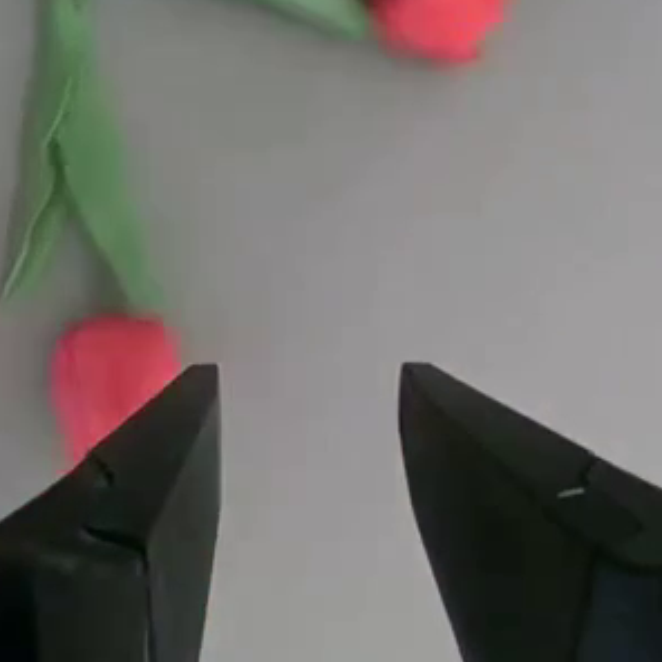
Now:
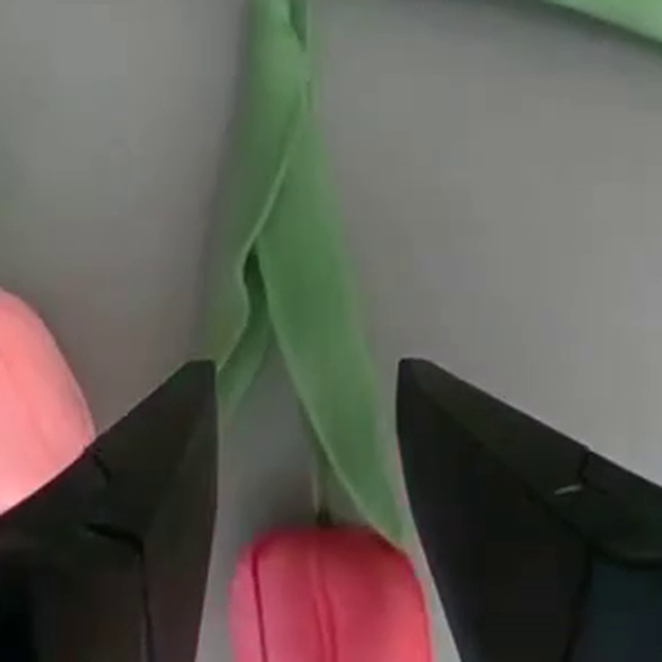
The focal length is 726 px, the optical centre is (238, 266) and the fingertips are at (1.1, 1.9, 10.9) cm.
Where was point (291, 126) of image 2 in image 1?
[77, 61]
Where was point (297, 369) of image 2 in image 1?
[91, 215]
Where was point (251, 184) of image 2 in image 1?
[49, 97]
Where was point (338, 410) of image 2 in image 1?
[121, 239]
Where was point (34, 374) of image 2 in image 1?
out of view
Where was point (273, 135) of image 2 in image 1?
[64, 65]
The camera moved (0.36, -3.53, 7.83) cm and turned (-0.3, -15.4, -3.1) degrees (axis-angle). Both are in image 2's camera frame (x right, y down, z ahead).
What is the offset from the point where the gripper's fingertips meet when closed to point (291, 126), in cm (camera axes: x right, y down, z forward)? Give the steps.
In image 1: (77, 61)
Lens distortion: small
With the camera's turn undone = (77, 61) rotated by (0.3, 15.4, 3.1) degrees = (286, 58)
Shift in y = 58 - 126 = -68 px
Pixels from centre = 58 - 266 = -208 px
Depth = (focal length * move down - pixels from centre * move ahead) / shift = (726 * (-3.53) - (-208) * 7.83) / (-68) = (-2562.78 - (-1628.64)) / (-68) = -934.14 / (-68) = 13.7 cm
Right of the camera = (x - centre x) * depth / focal length = (291 - 238) * 13.7 / 726 = 1.0 cm
Down from the camera = (y - centre y) * depth / focal length = (126 - 266) * 13.7 / 726 = -2.6 cm
From the fingertips = (right, down, depth) - fingertips = (1.0, -2.6, 13.7) - (1.1, 1.9, 10.9) = (-0.1, -4.5, 2.8) cm
Between the fingers? no
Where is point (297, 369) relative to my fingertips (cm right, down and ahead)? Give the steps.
In image 1: (91, 215)
Lens distortion: small
With the camera's turn undone = (91, 215) rotated by (0.3, 15.4, 3.1) degrees = (291, 210)
Shift in y = 210 - 369 = -159 px
Pixels from centre = 210 - 266 = -56 px
Depth = (focal length * move down - pixels from centre * move ahead) / shift = (726 * (-3.53) - (-56) * 7.83) / (-159) = (-2562.78 - (-438.48)) / (-159) = -2124.3 / (-159) = 13.4 cm
Right of the camera = (x - centre x) * depth / focal length = (297 - 238) * 13.4 / 726 = 1.1 cm
Down from the camera = (y - centre y) * depth / focal length = (369 - 266) * 13.4 / 726 = 1.9 cm
From the fingertips = (right, down, depth) - fingertips = (1.1, 1.9, 13.4) - (1.1, 1.9, 10.9) = (0.0, 0.0, 2.5) cm
Between the fingers? no
